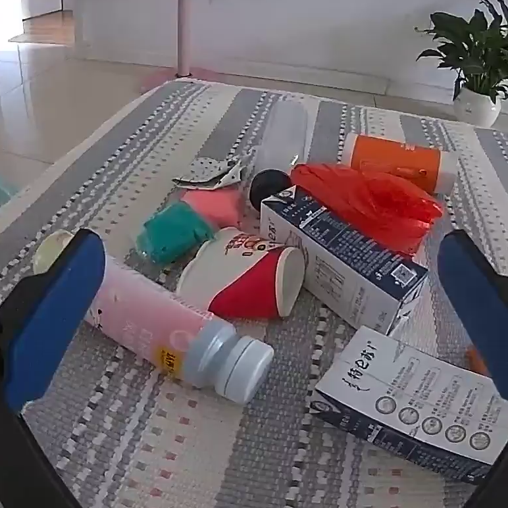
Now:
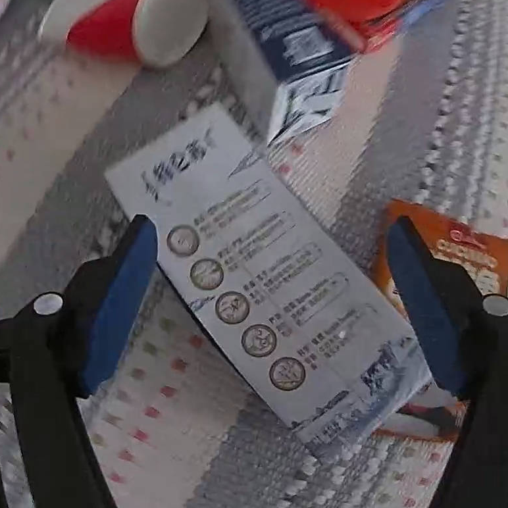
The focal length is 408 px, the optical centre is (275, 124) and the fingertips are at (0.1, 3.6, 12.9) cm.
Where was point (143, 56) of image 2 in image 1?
[279, 313]
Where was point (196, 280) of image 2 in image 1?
[404, 421]
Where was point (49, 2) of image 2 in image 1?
[173, 285]
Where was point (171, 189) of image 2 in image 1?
[364, 381]
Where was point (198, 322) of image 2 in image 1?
[414, 444]
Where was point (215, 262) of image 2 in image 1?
[410, 408]
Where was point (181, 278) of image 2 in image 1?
[395, 423]
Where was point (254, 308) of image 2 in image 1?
[443, 420]
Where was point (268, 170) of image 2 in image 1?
[413, 350]
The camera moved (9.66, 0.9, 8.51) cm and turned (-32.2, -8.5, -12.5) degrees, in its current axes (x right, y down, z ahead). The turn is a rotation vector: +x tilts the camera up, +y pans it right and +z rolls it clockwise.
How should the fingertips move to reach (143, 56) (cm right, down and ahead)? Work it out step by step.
In image 1: (279, 313)
Lens distortion: large, but it mostly cancels out here
Without the rotation = (279, 313) rotated by (32.2, 8.5, 12.5) degrees = (324, 76)
Shift in x = 324 - 143 = 181 px
Pixels from centre = 324 - 275 = 49 px
Depth = (focal length · move right - pixels from centre · move ahead) / shift = (408 · 9.66 - 49 · 8.51) / 181 = (3941.28 - 416.99) / 181 = 3524.29 / 181 = 19.5 cm
Right of the camera ≈ -6.6 cm
Down from the camera ≈ -3.4 cm
From the fingertips = (right, down, depth) - fingertips = (-6.6, -3.4, 19.5) - (0.1, 3.6, 12.9) = (-6.7, -7.0, 6.6) cm
If I closed now, would that point be between the fingertips? no
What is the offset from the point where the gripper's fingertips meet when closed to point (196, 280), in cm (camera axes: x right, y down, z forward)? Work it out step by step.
In image 1: (404, 421)
Lens distortion: too large to triangulate
Estimated depth ≈ 12.4 cm
Right of the camera ≈ -2.6 cm
Down from the camera ≈ 5.1 cm
From the fingertips = (right, down, depth) - fingertips = (-2.6, 5.1, 12.4) - (0.1, 3.6, 12.9) = (-2.7, 1.5, -0.5) cm
If I closed now, would that point be between the fingertips? maybe
